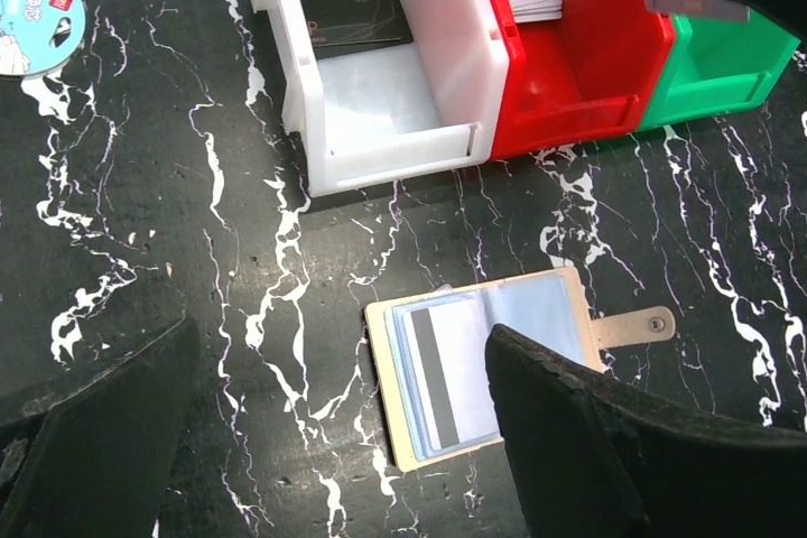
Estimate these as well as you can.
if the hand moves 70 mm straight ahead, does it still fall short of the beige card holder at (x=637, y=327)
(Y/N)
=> Y
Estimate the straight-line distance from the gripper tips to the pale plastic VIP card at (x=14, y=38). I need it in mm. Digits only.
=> 294
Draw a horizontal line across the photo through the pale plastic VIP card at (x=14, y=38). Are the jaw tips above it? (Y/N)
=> N
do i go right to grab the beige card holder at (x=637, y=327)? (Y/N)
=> Y
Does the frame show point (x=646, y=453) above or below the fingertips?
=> below
